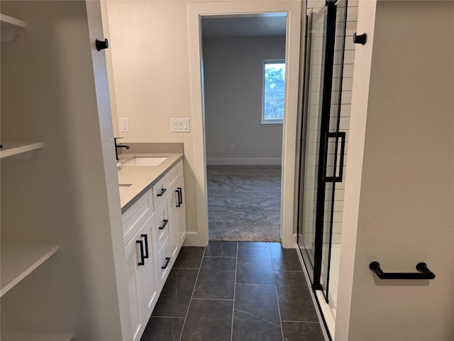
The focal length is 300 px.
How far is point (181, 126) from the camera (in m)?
2.59
